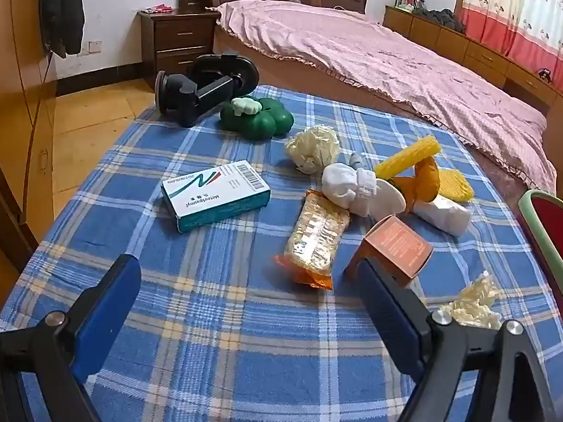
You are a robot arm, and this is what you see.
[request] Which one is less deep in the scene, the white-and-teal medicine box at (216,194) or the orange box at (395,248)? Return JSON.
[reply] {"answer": "orange box"}
